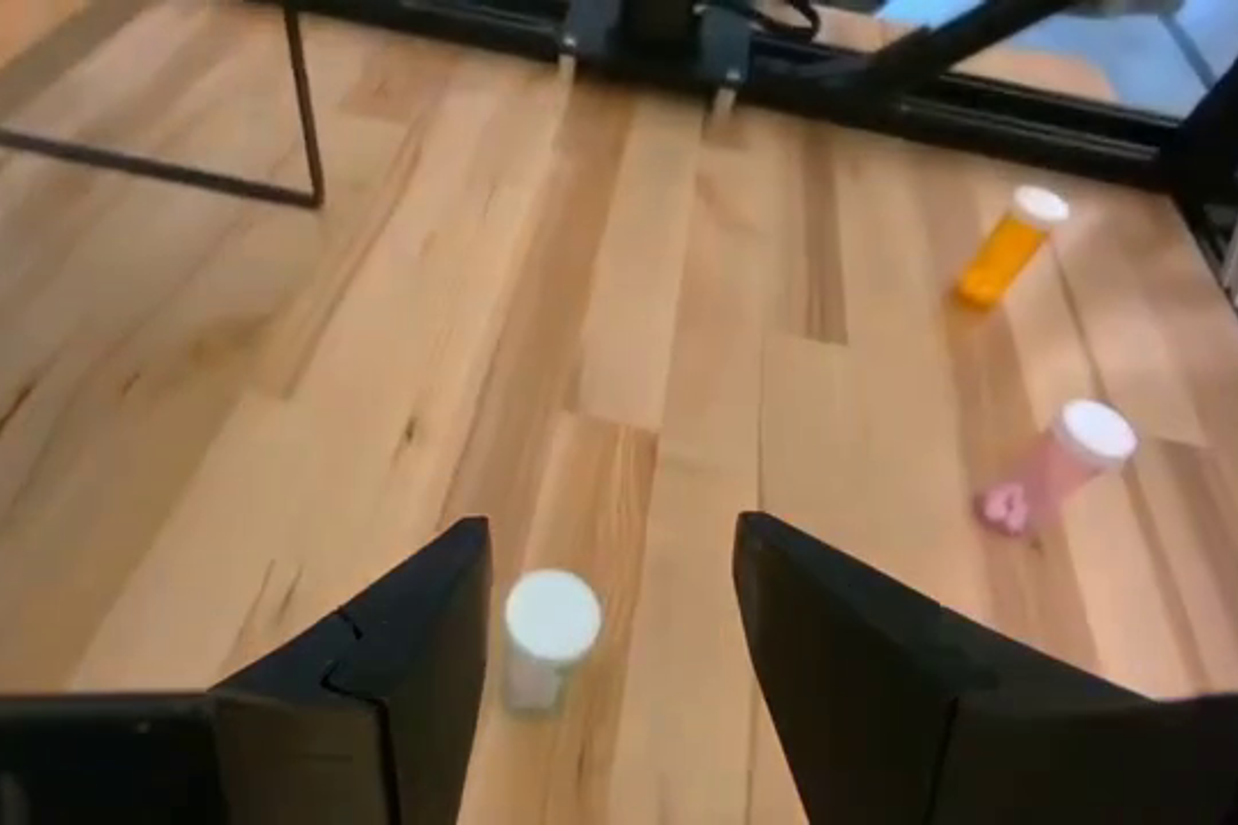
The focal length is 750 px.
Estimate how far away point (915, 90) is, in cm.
49.9
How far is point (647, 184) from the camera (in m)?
0.431
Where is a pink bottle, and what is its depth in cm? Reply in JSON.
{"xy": [1083, 445], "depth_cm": 26.6}
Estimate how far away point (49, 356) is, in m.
0.308
